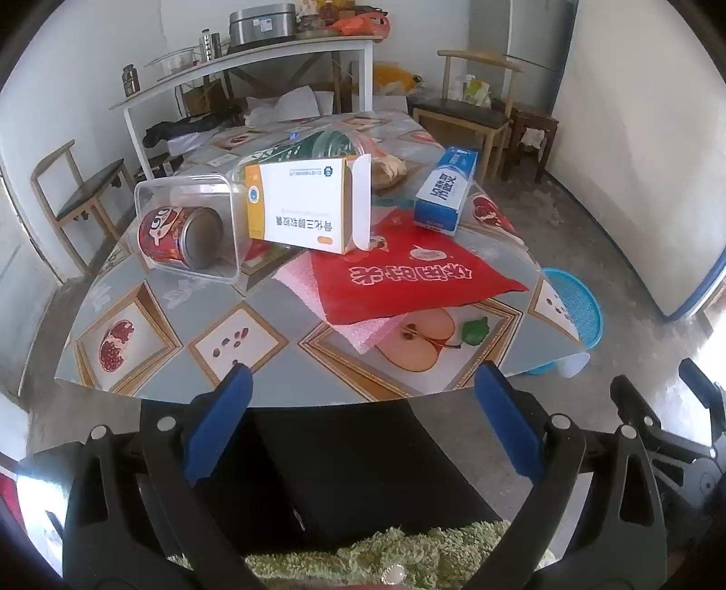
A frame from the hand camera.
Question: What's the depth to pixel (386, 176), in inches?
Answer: 12.4 inches.

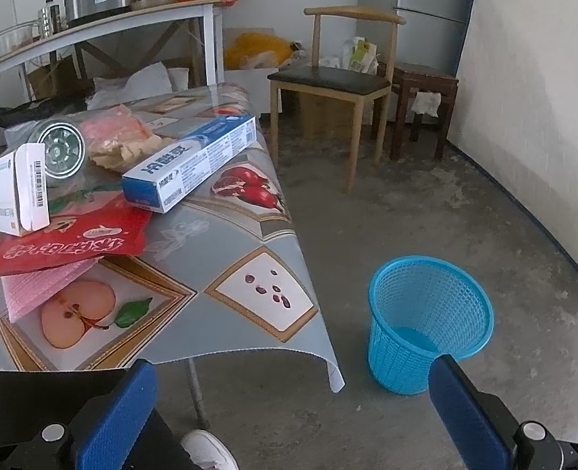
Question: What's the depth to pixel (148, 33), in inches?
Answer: 73.7 inches.

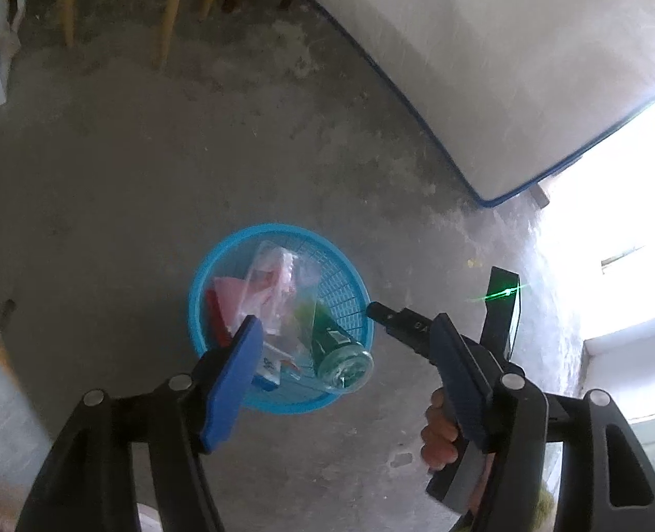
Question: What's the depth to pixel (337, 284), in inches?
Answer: 18.7 inches.

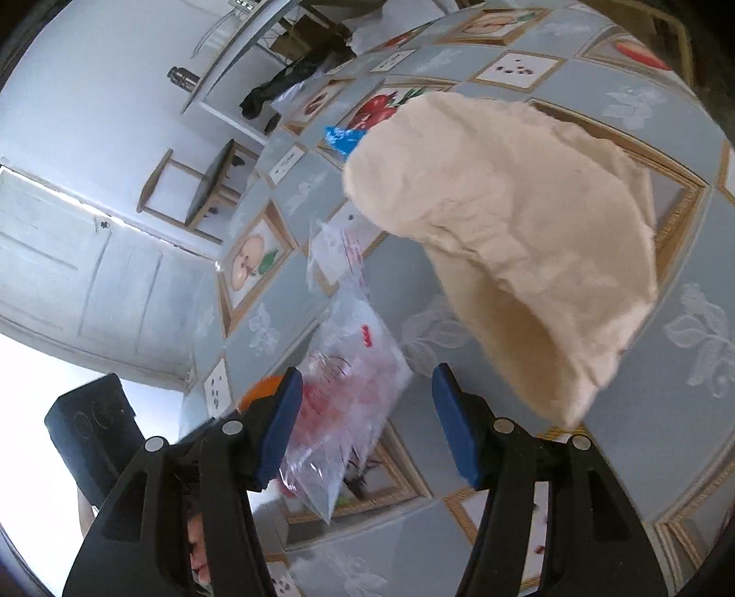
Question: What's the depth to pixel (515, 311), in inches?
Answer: 3.4 inches.

